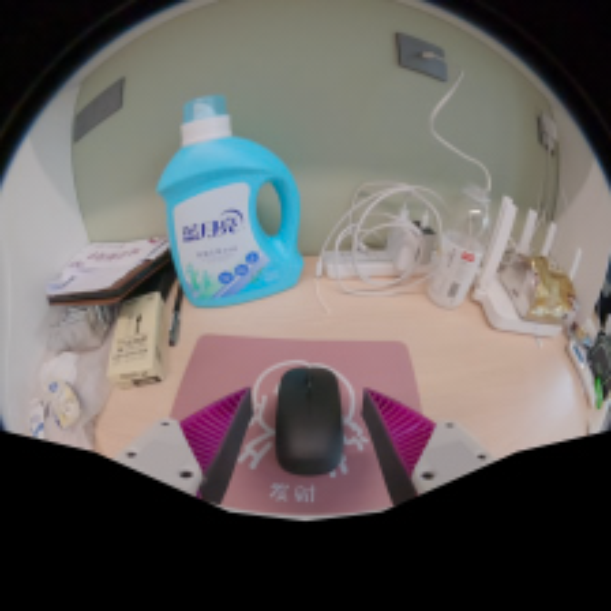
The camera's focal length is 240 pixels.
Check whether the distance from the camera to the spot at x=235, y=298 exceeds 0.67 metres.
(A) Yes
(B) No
B

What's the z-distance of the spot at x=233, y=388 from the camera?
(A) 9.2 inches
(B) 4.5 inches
A

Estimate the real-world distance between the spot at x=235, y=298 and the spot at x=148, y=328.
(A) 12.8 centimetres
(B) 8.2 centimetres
A

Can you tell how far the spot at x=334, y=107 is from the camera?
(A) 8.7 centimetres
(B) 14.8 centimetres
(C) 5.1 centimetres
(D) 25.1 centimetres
D

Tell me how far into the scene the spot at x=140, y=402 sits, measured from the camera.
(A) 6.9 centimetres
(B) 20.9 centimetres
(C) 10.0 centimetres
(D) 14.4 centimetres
B

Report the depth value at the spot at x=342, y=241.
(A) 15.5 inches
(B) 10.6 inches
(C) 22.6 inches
A

